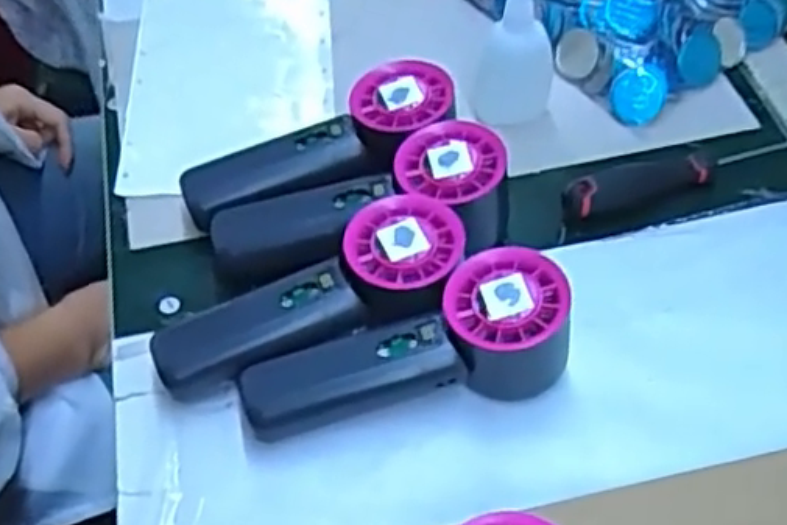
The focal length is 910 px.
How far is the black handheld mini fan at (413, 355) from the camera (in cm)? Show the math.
Opposite edges: (239, 376), (570, 326)
True span ≈ 15.8 cm
Span in pixels = √((570 - 239)² + (376 - 326)²) = 335 px
Distance from the camera = focal length × true span / span in pixels = 910 × 15.8 / 335 = 42.9 cm
